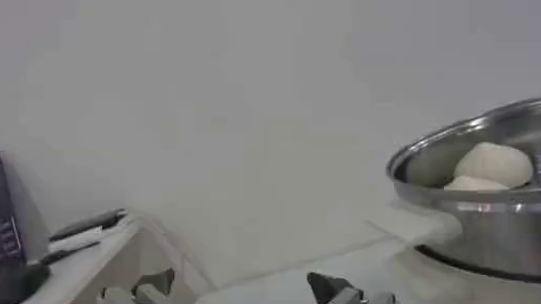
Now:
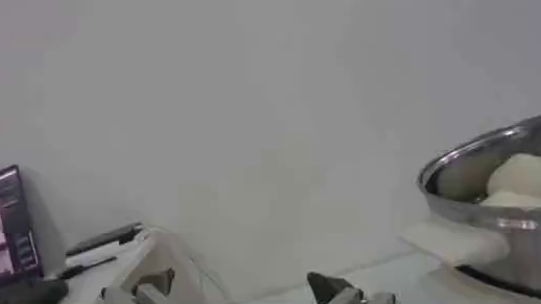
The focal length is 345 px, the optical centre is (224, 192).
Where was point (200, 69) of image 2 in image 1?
[183, 55]
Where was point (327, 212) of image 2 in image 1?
[307, 199]
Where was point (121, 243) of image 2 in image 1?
[104, 228]
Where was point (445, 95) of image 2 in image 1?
[421, 85]
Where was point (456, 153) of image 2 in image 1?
[425, 142]
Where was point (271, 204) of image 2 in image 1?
[252, 191]
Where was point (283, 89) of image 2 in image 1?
[264, 76]
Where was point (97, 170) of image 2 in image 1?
[80, 155]
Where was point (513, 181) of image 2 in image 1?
[476, 168]
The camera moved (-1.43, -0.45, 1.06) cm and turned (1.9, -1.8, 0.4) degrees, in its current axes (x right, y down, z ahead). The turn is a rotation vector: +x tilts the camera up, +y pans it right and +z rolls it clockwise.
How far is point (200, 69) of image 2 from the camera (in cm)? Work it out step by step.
Match in image 1: (183, 55)
Lens distortion: small
With the camera's turn undone = (183, 55) rotated by (-1.9, 1.8, -0.4) degrees = (193, 69)
Shift in x = 193 − 200 = -7 px, too small to triangulate
Estimated depth ≈ 64.3 cm
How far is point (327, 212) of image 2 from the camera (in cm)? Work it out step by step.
Match in image 1: (307, 199)
Lens distortion: small
With the camera's turn undone = (307, 199) rotated by (-1.9, 1.8, -0.4) degrees = (319, 210)
Shift in x = 319 − 327 = -8 px, too small to triangulate
Estimated depth ≈ 67.1 cm
